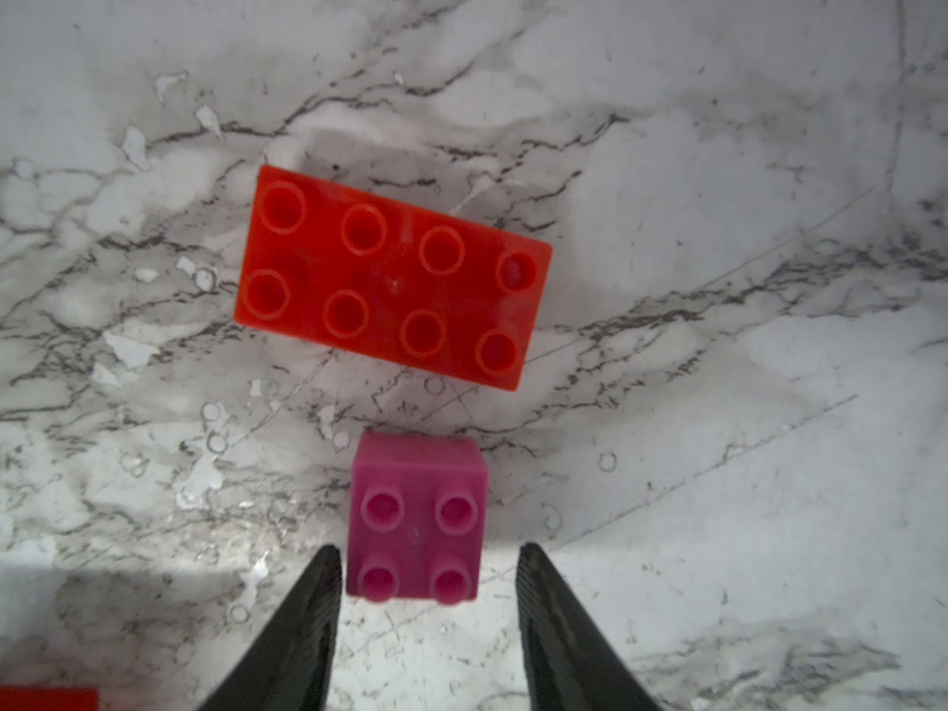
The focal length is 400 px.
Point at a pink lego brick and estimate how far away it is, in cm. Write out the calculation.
Position in the image: (419, 480)
Endpoints: (350, 515), (484, 524)
Apparent size = √((484 - 350)² + (524 - 515)²) = 134 px
True size ≈ 3.0 cm
Depth = focal length · true size / apparent size = 400 · 3.0 / 134 = 9.0 cm
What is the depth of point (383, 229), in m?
0.08
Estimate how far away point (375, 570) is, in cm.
9.1
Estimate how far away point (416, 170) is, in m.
0.10
